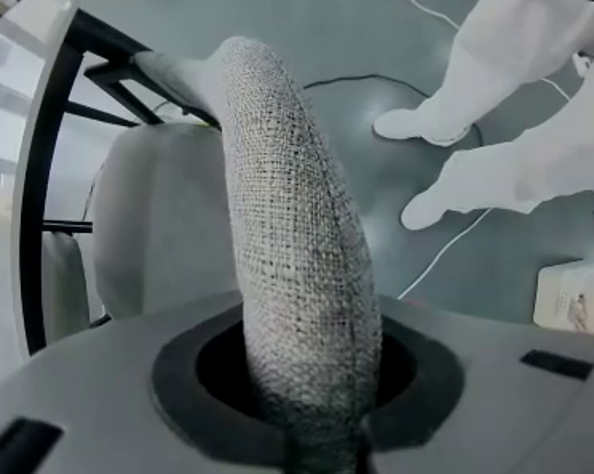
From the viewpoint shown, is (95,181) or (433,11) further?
(95,181)

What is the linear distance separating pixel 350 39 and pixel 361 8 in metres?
0.18

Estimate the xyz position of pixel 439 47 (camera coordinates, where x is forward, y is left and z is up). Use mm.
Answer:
(674, -591, 720)

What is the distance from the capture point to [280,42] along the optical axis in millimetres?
777

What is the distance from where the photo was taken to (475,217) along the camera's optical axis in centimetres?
77.0

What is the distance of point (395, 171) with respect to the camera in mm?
787

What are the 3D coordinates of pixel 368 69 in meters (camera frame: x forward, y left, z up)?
(0.741, -0.279, 0.622)

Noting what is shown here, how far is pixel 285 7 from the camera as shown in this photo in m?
0.75

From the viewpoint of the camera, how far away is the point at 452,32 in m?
0.65

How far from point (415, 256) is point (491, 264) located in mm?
310

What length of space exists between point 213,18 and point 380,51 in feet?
2.72

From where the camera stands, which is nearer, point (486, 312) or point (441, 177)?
point (441, 177)

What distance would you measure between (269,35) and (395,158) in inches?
29.42

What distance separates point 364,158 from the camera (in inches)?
31.41

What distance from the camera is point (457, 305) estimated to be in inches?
32.61

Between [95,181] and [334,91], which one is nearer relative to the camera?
[334,91]

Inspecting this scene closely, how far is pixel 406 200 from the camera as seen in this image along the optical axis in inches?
31.30

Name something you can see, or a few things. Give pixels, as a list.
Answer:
- grey fabric-covered chair [286, 209]
